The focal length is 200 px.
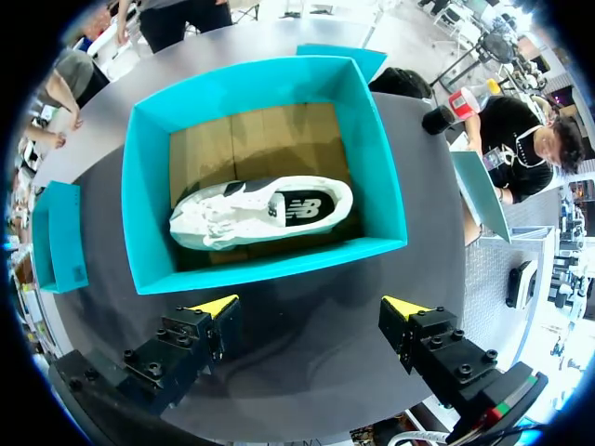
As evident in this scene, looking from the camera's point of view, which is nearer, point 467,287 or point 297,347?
point 297,347

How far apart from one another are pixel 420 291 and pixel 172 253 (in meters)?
0.528

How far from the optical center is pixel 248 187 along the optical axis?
10.03 inches

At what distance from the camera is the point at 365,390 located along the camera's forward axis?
1.222 ft

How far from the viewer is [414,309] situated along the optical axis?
80mm

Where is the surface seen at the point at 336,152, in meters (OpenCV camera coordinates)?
(0.048, -0.145, 0.353)

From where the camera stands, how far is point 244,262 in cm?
30.6

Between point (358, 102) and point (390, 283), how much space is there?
1.139ft

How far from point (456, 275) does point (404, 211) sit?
0.249 meters

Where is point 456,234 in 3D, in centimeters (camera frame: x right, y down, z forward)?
(37.8, 1.6, 40.3)

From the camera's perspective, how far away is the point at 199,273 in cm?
26.4

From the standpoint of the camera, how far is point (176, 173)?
0.308 metres

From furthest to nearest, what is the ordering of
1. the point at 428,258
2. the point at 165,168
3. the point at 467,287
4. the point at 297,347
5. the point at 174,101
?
the point at 467,287 → the point at 428,258 → the point at 297,347 → the point at 165,168 → the point at 174,101

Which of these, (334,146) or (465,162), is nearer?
(334,146)

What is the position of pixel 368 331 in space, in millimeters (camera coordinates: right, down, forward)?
(125, 222, 369)

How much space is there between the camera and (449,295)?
0.403 metres

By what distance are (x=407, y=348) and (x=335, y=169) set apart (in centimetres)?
32.9

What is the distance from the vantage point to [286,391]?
0.345 metres

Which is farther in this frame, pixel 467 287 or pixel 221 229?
pixel 467 287

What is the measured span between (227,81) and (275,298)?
38.7 cm

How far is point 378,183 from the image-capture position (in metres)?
0.264

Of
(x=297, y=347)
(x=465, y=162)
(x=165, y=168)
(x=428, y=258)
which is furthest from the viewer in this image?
(x=465, y=162)

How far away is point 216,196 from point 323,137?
0.226 metres
